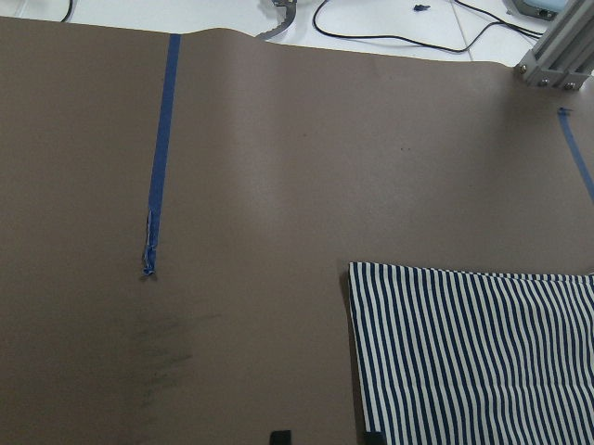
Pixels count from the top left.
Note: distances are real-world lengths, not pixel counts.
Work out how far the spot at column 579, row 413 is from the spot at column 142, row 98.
420 mm

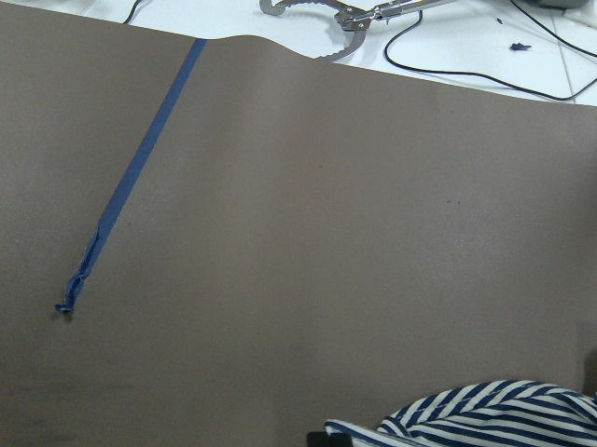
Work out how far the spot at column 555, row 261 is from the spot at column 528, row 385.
91 mm

